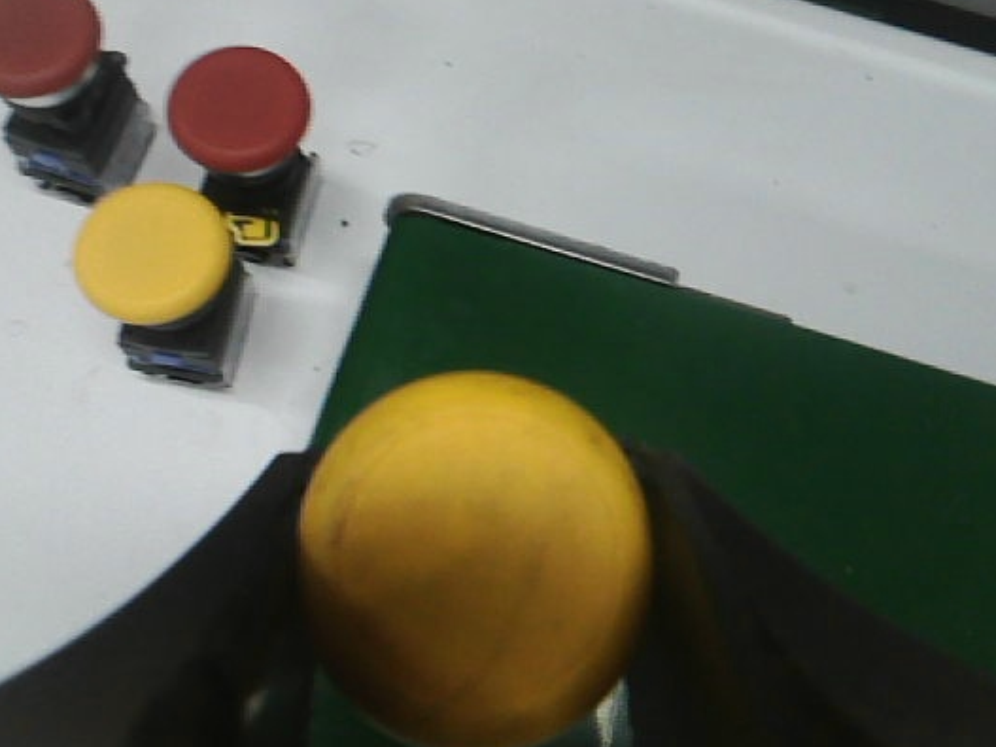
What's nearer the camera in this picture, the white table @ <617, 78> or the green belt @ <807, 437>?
the green belt
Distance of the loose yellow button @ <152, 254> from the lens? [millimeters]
about 233 millimeters
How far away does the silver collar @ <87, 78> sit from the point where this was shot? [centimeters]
about 26.2 centimeters
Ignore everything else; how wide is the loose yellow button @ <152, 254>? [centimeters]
about 3.7 centimeters
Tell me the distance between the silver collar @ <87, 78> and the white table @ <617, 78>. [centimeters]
about 18.8 centimeters
